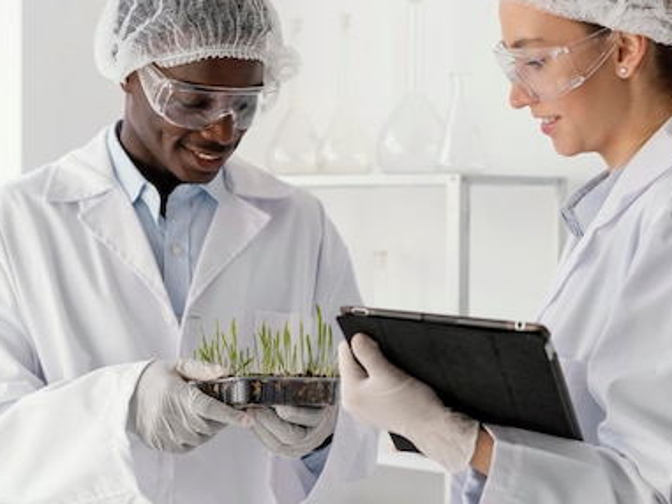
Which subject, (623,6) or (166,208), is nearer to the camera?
(623,6)

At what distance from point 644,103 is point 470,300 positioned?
1268mm

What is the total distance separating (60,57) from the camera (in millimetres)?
2693

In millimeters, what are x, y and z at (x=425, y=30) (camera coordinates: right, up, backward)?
(176, 434, -2605)

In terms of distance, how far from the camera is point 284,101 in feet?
9.46

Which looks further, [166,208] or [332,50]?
[332,50]

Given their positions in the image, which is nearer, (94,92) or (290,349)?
(290,349)

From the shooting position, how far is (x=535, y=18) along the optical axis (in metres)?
1.32

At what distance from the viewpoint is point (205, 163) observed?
1.66m

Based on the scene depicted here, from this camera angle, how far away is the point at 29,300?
1.63m

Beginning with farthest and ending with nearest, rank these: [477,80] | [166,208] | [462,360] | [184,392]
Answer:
[477,80] → [166,208] → [184,392] → [462,360]

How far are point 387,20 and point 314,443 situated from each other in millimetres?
1286

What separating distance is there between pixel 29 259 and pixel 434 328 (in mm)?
740

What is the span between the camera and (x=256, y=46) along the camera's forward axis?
1696mm

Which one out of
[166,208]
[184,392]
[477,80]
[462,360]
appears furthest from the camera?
[477,80]

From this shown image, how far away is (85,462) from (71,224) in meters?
0.33

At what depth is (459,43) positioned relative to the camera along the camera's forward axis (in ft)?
8.38

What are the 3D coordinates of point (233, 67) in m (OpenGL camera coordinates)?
(-0.13, 0.23, -1.68)

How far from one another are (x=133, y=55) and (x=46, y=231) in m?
0.25

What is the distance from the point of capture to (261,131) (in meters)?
2.94

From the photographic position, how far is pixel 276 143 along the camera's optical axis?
103 inches

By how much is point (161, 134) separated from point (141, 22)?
147 millimetres

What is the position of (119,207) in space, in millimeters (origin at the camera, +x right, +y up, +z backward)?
(-276, 57, -1691)
